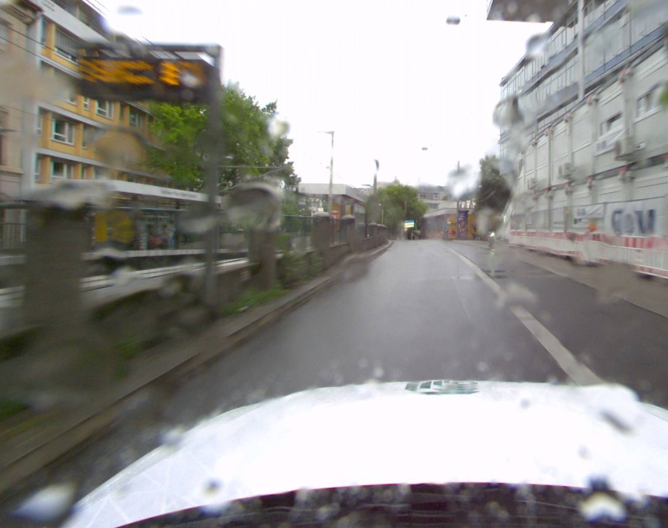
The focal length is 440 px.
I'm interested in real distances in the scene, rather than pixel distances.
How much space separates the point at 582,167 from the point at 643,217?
4912 millimetres

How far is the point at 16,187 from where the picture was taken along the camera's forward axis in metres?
4.02

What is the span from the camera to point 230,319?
6.87 metres

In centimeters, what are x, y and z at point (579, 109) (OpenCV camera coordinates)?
(889, -552, 1416)

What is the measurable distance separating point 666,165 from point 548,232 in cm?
915

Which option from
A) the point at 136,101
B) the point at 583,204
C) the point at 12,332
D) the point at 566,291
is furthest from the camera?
the point at 583,204

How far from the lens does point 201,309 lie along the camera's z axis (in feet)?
21.1

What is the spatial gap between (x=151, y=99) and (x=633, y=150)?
10646mm

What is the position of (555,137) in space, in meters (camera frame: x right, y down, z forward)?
(9.37, -5.22, 16.86)

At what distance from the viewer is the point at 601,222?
41.2 ft

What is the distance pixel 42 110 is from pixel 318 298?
36611 millimetres

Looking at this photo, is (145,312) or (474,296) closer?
(145,312)

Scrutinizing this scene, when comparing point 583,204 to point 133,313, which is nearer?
point 133,313

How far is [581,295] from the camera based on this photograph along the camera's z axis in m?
7.79

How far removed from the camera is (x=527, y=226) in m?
21.4

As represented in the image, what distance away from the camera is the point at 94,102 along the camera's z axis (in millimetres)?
6854

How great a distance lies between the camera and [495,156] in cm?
5898

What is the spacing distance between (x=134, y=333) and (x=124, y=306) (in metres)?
0.39

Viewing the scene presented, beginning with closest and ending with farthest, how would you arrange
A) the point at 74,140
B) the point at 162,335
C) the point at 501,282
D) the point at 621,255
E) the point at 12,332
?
the point at 12,332
the point at 162,335
the point at 501,282
the point at 621,255
the point at 74,140

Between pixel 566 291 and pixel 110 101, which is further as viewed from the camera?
pixel 566 291

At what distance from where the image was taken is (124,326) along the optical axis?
5039mm

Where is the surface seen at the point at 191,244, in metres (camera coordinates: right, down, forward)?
(-1.75, -0.28, 6.30)

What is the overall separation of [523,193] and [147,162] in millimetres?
36812
